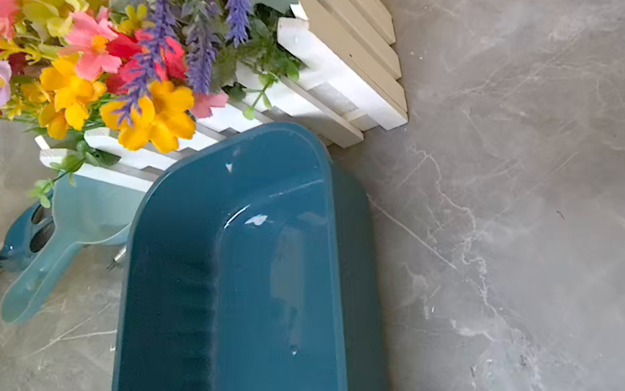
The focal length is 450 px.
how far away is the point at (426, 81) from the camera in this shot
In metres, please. 0.318 metres
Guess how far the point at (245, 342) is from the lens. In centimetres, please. 35.5 centimetres
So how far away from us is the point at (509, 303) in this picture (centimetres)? 24.7 centimetres
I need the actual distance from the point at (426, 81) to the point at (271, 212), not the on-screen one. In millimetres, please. 151 millimetres
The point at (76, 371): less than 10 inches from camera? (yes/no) no
